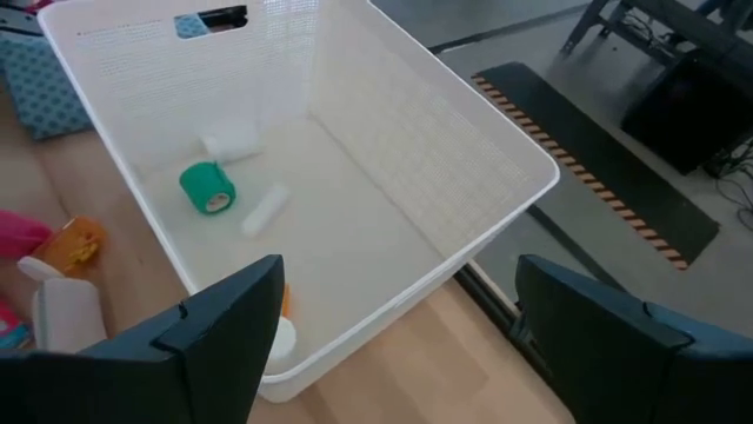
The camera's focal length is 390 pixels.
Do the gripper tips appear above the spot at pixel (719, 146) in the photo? Nope
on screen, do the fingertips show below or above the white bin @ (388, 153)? Below
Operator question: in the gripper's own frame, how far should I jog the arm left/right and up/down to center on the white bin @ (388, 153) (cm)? 0.7 cm to the right and 4.9 cm down
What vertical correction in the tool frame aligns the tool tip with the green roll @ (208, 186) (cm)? 7.4 cm down
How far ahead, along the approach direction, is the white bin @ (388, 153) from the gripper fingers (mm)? 396 mm
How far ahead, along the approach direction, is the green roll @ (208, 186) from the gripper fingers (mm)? 331 mm
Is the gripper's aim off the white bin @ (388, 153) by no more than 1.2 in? Nope
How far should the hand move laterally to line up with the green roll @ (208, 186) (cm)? 20.4 cm to the left
